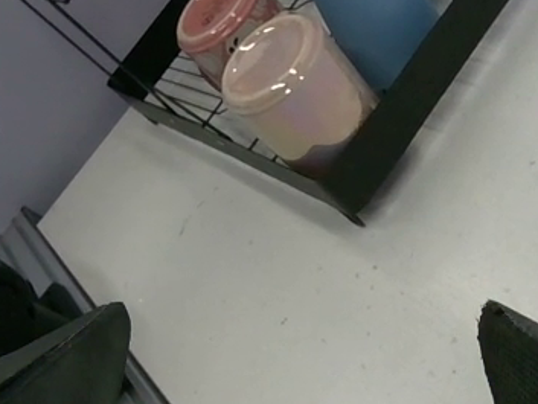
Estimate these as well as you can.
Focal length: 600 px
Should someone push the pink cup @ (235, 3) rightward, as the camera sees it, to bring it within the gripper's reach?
Yes.
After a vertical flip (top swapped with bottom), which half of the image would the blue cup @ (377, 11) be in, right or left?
Right.
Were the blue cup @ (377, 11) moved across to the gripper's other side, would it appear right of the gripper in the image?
No.
